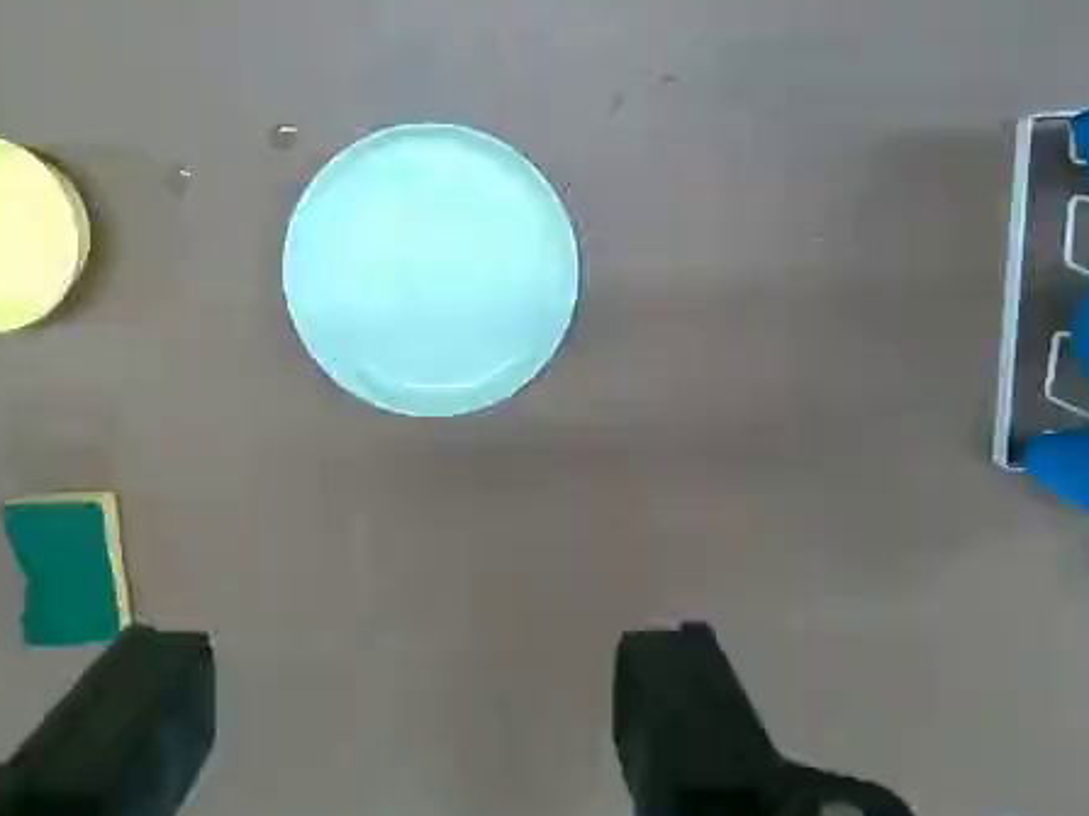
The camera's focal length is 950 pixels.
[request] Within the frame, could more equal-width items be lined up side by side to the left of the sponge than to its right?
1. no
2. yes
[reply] 1
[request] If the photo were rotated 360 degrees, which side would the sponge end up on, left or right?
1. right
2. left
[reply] 2
